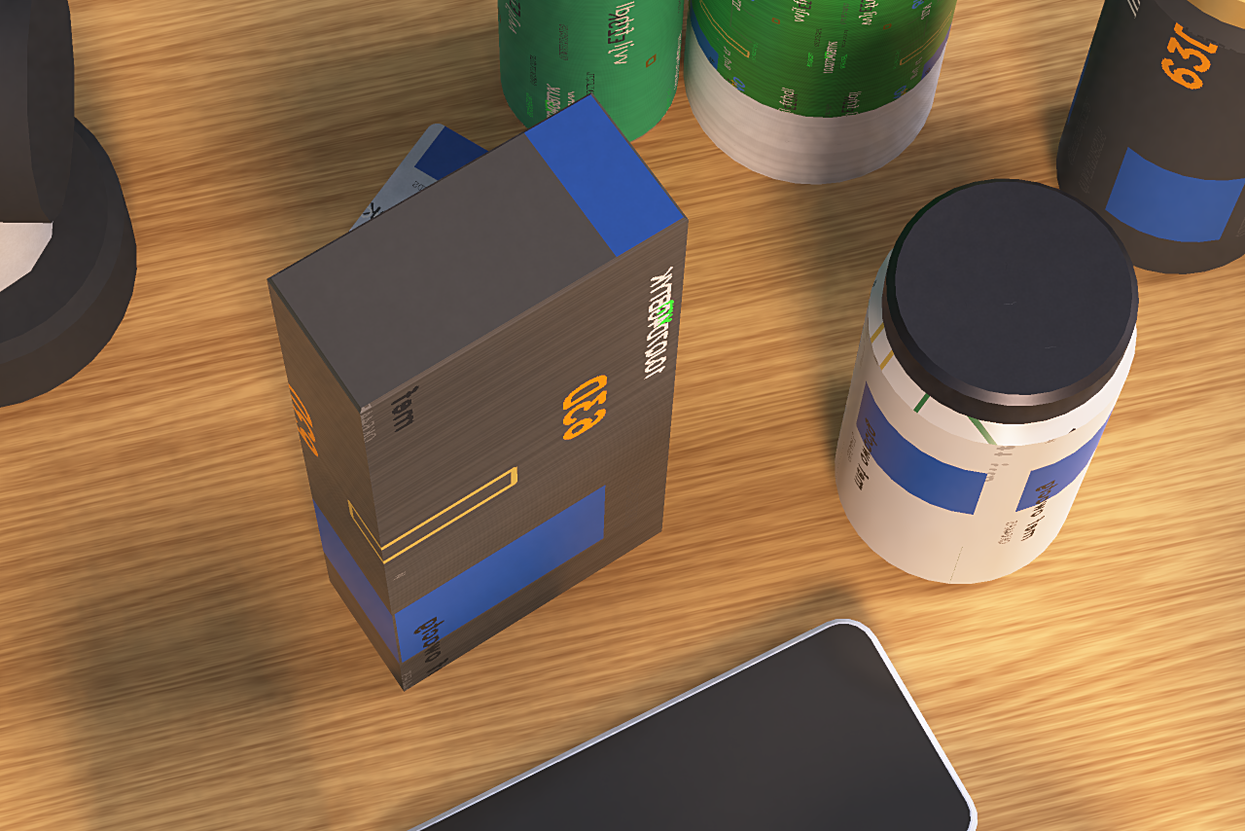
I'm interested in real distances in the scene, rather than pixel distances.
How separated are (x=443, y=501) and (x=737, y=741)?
0.438ft

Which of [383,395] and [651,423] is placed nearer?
[383,395]

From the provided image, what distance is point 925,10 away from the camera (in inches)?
31.07

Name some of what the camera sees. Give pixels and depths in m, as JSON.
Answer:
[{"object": "jar", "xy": [984, 379], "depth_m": 0.702}]

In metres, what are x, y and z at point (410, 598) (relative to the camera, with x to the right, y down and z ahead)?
(-0.053, 0.046, 0.738)

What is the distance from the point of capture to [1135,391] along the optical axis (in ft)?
2.748

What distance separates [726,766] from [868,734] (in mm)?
39

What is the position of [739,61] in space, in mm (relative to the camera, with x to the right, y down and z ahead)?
(33, -99, 815)

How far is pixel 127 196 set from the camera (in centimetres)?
85.7

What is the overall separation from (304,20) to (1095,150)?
241 mm

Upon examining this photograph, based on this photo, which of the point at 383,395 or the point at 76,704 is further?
the point at 76,704

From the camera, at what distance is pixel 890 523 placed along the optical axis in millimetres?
786

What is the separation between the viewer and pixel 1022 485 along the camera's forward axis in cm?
74.3

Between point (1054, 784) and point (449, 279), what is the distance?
9.98 inches

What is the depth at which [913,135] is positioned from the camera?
86.5cm

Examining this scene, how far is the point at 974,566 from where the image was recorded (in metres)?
0.794

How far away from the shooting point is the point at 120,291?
826 millimetres

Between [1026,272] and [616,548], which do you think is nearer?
[1026,272]
